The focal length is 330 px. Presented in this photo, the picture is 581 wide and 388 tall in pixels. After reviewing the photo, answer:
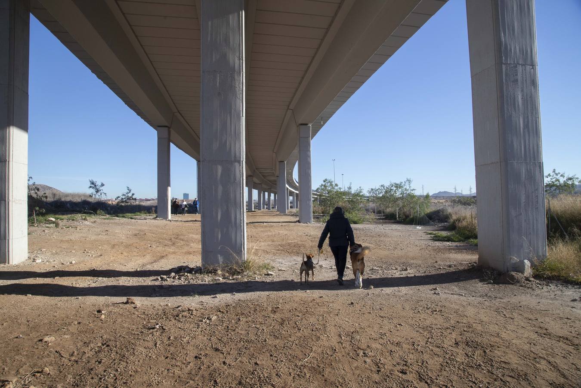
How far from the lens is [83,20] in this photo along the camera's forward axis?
8.52 meters

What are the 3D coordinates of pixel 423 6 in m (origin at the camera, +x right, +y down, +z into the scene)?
(3.50, -4.93, 8.68)

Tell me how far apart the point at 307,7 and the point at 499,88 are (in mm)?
5903

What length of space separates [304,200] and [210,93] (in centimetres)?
1457

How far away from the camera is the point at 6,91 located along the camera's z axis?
7.31 metres

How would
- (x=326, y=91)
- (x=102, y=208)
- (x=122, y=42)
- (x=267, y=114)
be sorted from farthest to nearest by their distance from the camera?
(x=102, y=208)
(x=267, y=114)
(x=326, y=91)
(x=122, y=42)

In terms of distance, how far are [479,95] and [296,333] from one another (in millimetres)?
6279

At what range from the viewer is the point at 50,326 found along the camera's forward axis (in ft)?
12.8

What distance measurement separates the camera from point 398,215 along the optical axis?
30875 millimetres

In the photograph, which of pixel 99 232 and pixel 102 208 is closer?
pixel 99 232

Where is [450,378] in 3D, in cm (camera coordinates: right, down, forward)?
(136, 157, 280)

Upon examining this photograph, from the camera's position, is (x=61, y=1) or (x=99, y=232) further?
(x=99, y=232)

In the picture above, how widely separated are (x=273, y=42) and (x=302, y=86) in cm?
466

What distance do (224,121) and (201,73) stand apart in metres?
1.15

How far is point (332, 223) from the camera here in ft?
21.7

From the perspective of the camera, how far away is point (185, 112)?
2177cm

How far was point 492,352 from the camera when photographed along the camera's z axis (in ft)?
10.7

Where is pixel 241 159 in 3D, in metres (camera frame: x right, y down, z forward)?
(-1.05, -0.73, 7.01)

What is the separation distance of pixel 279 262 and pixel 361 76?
8680 millimetres

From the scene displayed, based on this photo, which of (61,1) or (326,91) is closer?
(61,1)

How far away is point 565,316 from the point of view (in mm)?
4242

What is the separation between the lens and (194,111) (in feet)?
70.7

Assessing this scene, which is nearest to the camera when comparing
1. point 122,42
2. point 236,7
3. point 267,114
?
point 236,7
